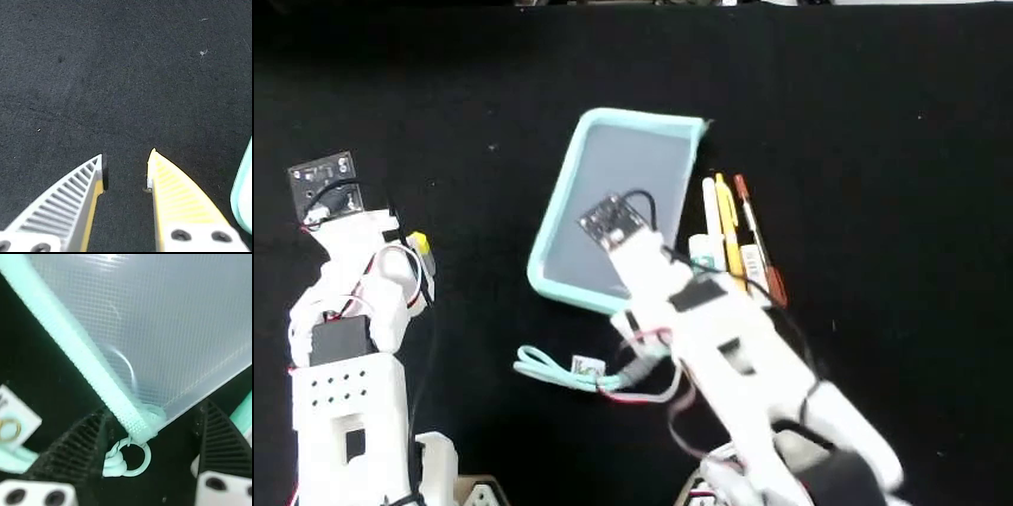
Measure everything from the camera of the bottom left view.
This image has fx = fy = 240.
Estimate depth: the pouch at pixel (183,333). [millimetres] around 137 mm
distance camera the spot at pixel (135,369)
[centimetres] around 14.4 cm
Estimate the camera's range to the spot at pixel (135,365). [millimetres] around 144 mm
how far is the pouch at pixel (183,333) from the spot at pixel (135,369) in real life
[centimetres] around 3.6 cm
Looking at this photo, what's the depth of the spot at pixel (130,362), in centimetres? around 14.4 cm
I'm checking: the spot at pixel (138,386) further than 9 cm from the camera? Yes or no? yes
